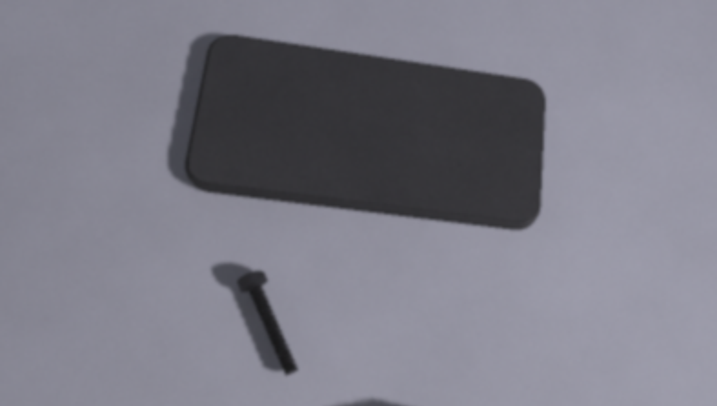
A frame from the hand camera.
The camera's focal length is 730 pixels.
Input: Camera distance of the spot at pixel (115,341)?
Output: 29.2 centimeters.
Input: How far is the phone near (366,133) to the spot at pixel (181,264)?
Output: 9.2 centimeters.
Input: What's the depth to the phone near (366,133)?
Output: 31.6 centimeters.
Input: Please tell me the depth of the spot at pixel (130,186) as seen from the camera.
Output: 31.5 centimeters.
Input: So how far is the spot at pixel (122,173) from the spot at pixel (306,403)?
Output: 12.0 centimeters.
Input: Checking: how far is the spot at pixel (606,223) from the spot at pixel (130,186)?
Output: 20.0 centimeters.
Input: What depth would a depth sensor at the camera report for the spot at pixel (606,223)?
Output: 31.2 centimeters.
